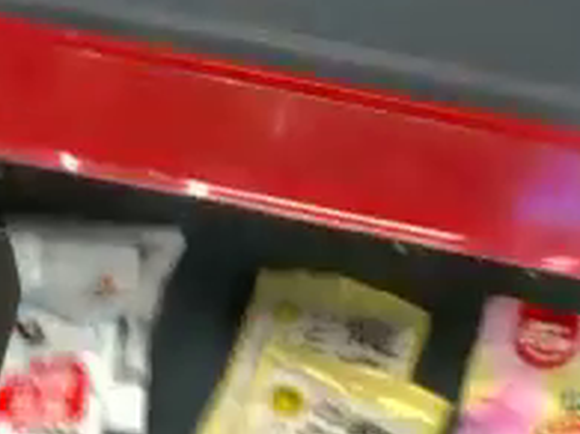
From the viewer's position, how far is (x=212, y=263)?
0.78 meters

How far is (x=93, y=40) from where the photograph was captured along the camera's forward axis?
0.28 metres

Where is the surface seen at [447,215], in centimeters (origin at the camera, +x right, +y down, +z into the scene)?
(4.5, 0.0, 27.5)

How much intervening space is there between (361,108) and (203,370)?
46.6 cm

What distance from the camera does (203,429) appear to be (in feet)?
2.16

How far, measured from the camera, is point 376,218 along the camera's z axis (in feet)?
0.91

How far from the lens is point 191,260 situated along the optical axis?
30.49 inches

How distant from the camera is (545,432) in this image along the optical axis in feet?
1.76

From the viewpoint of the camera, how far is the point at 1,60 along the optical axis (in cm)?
28.0

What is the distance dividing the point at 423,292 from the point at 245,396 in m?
0.17

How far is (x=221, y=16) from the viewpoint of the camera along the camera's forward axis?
0.28 m

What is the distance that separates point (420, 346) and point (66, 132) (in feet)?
1.60

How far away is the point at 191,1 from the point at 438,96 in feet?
0.26

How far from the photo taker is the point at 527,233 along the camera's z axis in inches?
10.79

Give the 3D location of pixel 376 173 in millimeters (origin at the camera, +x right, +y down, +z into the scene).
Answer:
(24, -11, 274)

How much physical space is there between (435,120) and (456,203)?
0.96 inches

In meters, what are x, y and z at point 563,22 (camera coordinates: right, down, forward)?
(0.084, -0.059, 0.302)
